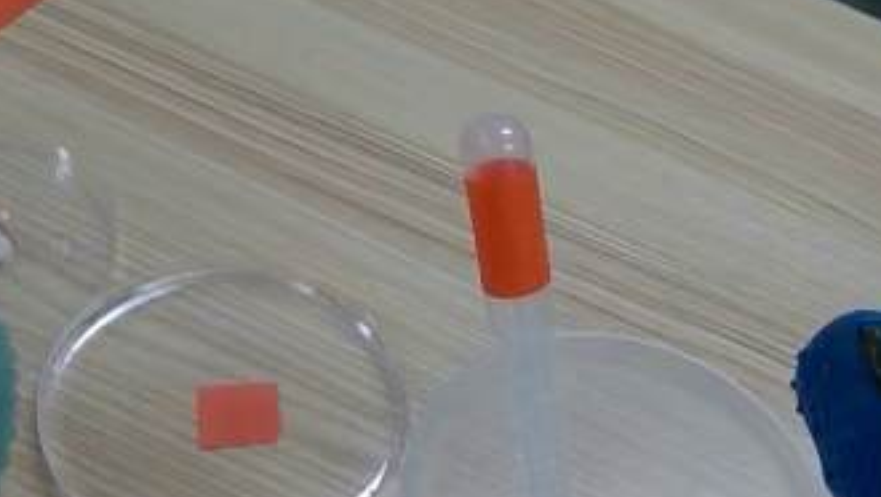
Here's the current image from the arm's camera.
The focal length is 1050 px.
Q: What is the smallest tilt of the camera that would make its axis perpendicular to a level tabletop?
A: 43°.
